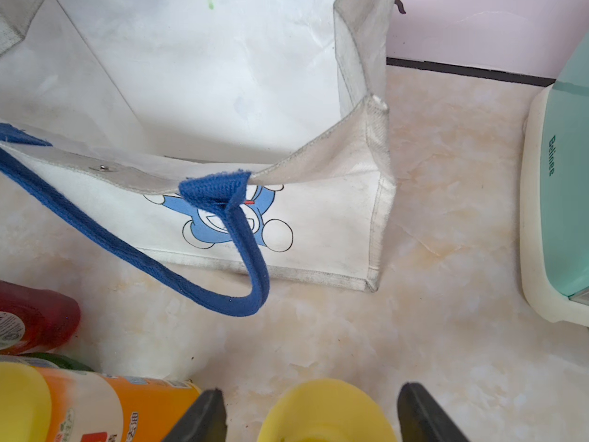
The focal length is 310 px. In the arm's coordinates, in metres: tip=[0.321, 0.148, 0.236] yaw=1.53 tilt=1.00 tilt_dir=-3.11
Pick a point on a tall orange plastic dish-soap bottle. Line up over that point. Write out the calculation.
Tall orange plastic dish-soap bottle: pixel (18, 430)
Spot straight below the gripper: (338, 420)
Gap right in the image: about -0.122 m
Gap up in the image: about -0.008 m
Image right, in the arm's axes = (cos(yaw), sin(yaw)) = (cos(1.53), sin(1.53)) = (0.041, 0.999)
Image up, in the arm's axes = (-sin(yaw), cos(yaw)) = (-0.999, 0.041)
Move = gap right * image right + gap up * image up = -0.122 * (0.041, 0.999) + (-0.008) * (-0.999, 0.041) = (0.003, -0.122) m
New position = tip + move = (0.321, 0.148) + (0.003, -0.122) = (0.324, 0.026) m
Distance to move = sqrt(0.003^2 + (-0.122)^2) = 0.122 m
Already lined up (within 0.02 m)? 0.122 >= 0.02, so no
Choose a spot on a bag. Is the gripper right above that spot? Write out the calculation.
Bag: pixel (165, 85)
Spot straight below the gripper: (338, 420)
Gap right in the image: about -0.179 m
Gap up in the image: about 0.300 m
Image right, in the arm's axes = (cos(yaw), sin(yaw)) = (cos(1.53), sin(1.53)) = (0.041, 0.999)
Image up, in the arm's axes = (-sin(yaw), cos(yaw)) = (-0.999, 0.041)
Move = gap right * image right + gap up * image up = -0.179 * (0.041, 0.999) + 0.300 * (-0.999, 0.041) = (-0.307, -0.167) m
New position = tip + move = (0.321, 0.148) + (-0.307, -0.167) = (0.014, -0.019) m
Distance to move = sqrt((-0.307)^2 + (-0.167)^2) = 0.349 m
Lined up (within 0.02 m)? 0.349 >= 0.02, so no
